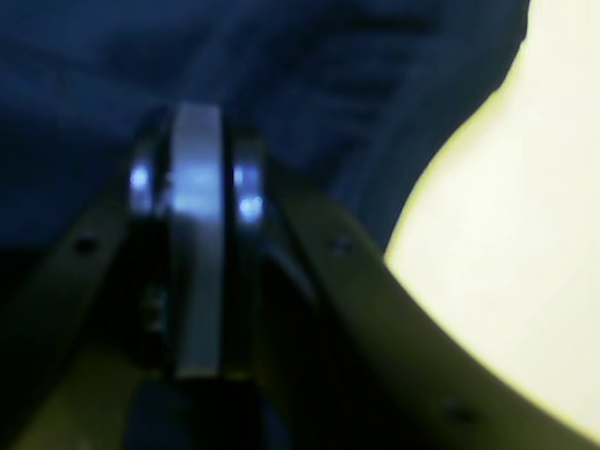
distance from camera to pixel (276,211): 9.3 centimetres.
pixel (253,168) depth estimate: 9.8 centimetres.
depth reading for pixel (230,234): 9.8 centimetres.
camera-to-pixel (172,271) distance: 9.7 centimetres.
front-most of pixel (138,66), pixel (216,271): Pixel (216,271).
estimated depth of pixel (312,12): 21.1 centimetres.
